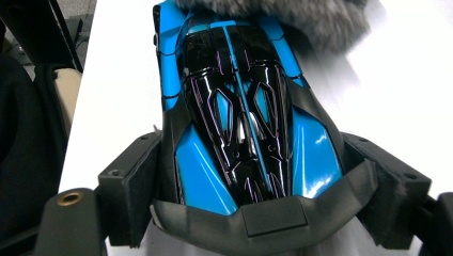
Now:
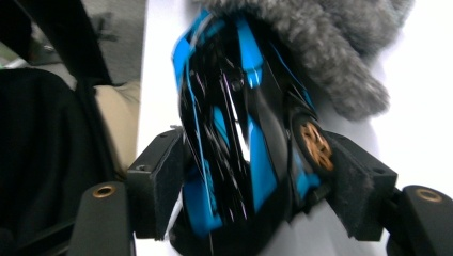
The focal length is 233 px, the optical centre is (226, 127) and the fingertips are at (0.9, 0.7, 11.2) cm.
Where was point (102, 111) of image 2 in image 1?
[59, 92]
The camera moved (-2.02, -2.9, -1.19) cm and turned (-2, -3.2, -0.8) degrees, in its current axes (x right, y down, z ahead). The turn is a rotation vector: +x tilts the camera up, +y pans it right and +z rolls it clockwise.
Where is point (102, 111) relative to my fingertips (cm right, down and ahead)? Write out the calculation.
Same point in image 1: (59, 92)
Lens distortion: small
Without the rotation = (59, 92) rotated by (2, 3.2, 0.8) degrees = (78, 83)
Parallax in y = 83 − 111 = -28 px
Pixels from centre = 83 − 127 = -44 px
Depth = (focal length × move down − pixels from centre × move ahead) ÷ parallax = (233 × (-2.9) − (-44) × (-1.19)) ÷ (-28) = (-675.7 − 52.36) ÷ (-28) = -728.06 ÷ (-28) = 26.0 cm
Right of the camera ≈ -14.0 cm
Down from the camera ≈ -1.9 cm
Offset = (right, down, depth) − fingertips = (-14.0, -1.9, 26.0) − (0.9, 0.7, 11.2) = (-14.9, -2.6, 14.8) cm
Between the fingers? no
